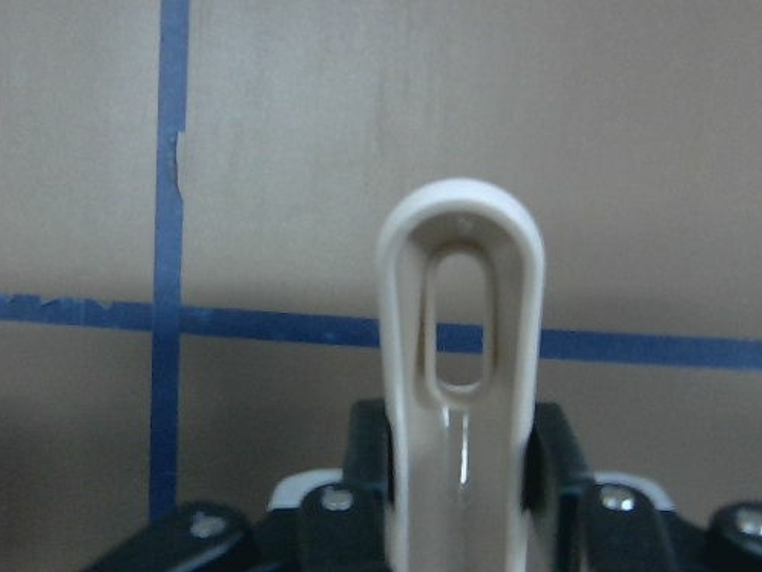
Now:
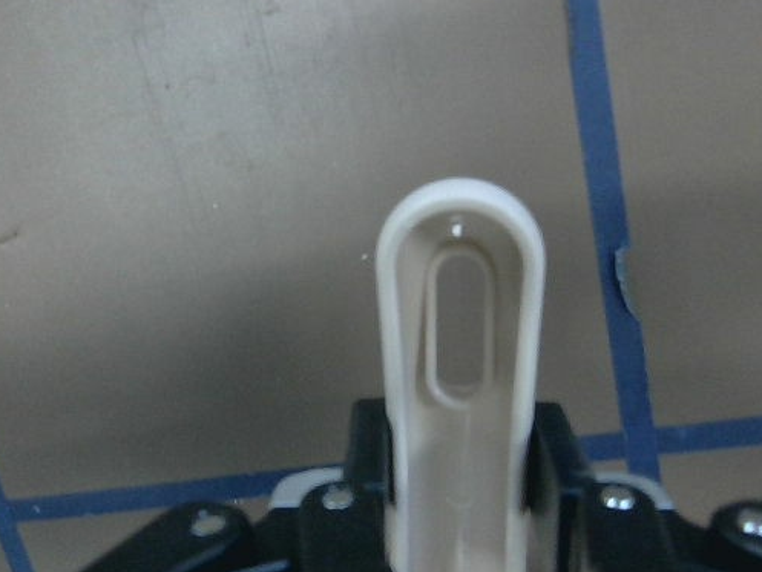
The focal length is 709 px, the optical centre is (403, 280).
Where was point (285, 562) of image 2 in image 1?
on the gripper
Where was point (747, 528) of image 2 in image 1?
on the gripper
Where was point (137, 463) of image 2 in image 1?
out of view
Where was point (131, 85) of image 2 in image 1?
out of view
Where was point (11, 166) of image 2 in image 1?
out of view
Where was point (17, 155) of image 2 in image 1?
out of view
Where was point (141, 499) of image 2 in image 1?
out of view
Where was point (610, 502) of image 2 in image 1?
on the gripper
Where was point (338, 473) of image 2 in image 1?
on the gripper
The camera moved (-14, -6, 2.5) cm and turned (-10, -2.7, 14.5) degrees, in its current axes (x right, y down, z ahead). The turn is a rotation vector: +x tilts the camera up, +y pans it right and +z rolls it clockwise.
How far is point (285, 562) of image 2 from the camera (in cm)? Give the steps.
Match in image 1: it moves with the camera, so can't triangulate
Depth by eye ≈ 10.5 cm
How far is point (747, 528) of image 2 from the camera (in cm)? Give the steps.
Match in image 1: it moves with the camera, so can't triangulate
Depth by eye ≈ 10.3 cm
